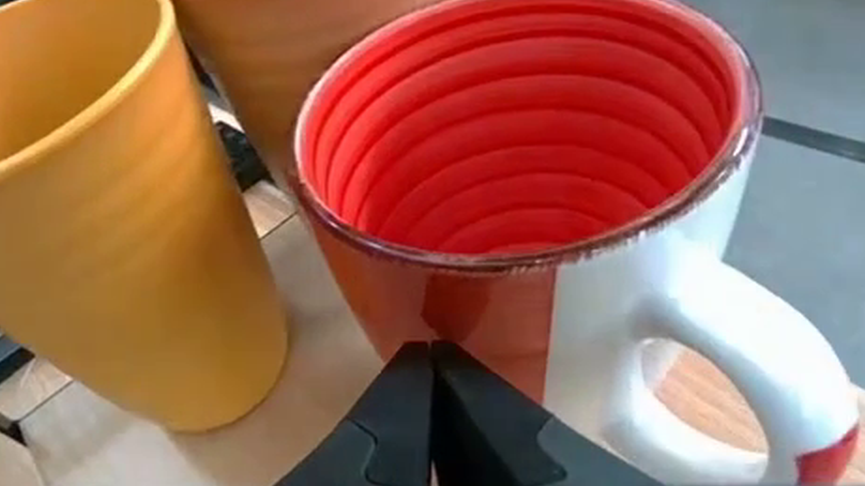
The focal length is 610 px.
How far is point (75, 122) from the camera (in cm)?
11.6
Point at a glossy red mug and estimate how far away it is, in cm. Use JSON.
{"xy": [526, 136], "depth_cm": 15.8}
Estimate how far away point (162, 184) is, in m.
0.139
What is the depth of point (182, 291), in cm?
15.8
